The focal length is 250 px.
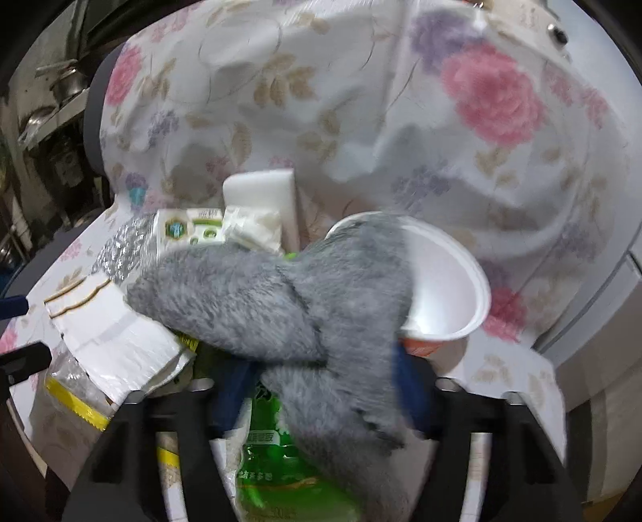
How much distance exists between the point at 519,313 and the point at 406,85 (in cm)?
29.0

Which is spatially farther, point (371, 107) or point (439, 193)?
point (439, 193)

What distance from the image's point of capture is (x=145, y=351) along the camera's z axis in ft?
0.383

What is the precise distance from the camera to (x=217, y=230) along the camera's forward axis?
20.6cm

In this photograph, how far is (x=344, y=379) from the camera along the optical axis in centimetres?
9.4

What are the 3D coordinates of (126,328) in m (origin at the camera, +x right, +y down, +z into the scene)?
(-0.130, 0.036, 0.123)

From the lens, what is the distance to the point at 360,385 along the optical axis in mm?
93

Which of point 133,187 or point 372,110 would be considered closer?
point 372,110

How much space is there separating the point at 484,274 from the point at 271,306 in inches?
9.62

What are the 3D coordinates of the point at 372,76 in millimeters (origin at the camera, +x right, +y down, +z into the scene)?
(44, -173, 162)

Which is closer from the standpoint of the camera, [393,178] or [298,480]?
[298,480]

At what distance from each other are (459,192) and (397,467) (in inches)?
9.34

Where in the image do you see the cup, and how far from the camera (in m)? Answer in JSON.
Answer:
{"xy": [450, 297], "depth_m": 0.212}

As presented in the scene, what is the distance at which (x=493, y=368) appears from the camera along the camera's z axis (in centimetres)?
19.8

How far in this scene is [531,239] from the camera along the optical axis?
18.8 centimetres

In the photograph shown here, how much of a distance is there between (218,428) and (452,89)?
27.3 centimetres

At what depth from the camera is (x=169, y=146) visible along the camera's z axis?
22.3 centimetres

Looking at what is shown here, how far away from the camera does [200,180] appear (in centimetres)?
24.9
